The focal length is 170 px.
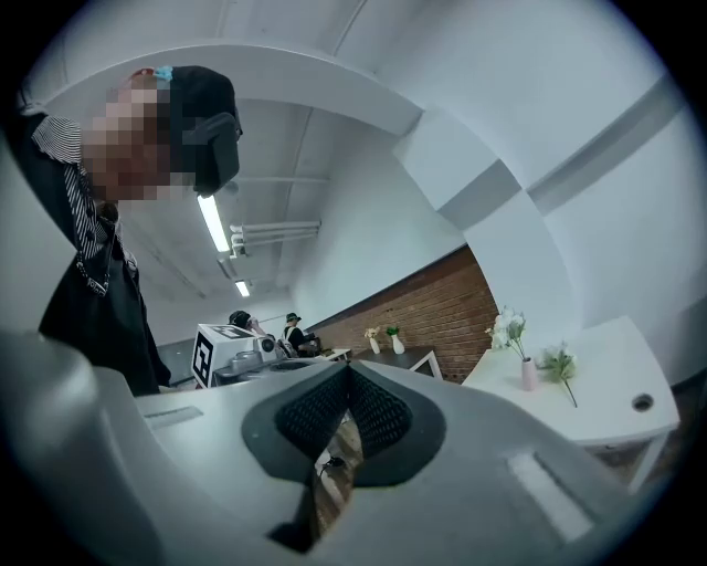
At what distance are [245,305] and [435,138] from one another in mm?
5576

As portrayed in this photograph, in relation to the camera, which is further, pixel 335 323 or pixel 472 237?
pixel 335 323

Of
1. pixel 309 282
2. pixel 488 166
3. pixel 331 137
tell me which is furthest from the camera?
pixel 309 282

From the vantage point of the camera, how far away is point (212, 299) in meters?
4.18

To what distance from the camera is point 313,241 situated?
2784 millimetres

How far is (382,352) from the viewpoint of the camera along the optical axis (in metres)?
1.84

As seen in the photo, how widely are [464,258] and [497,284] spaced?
32.6 cm

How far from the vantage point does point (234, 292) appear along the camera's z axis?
451.0 cm

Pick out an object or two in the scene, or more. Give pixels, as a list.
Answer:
- pink vase [529,373]
- white table [619,381]

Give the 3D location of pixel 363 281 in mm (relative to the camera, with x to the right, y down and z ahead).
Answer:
(149, 19, 1801)

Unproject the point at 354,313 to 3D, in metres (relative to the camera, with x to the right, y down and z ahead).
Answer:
(0.056, 0.505, 2.447)

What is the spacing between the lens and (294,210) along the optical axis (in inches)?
91.54

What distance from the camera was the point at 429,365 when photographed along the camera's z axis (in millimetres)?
1327

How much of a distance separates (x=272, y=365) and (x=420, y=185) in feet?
3.32

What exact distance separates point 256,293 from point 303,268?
90.78 inches

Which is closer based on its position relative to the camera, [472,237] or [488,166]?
[488,166]

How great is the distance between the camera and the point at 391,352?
1695mm

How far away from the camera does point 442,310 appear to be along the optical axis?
1.21 meters
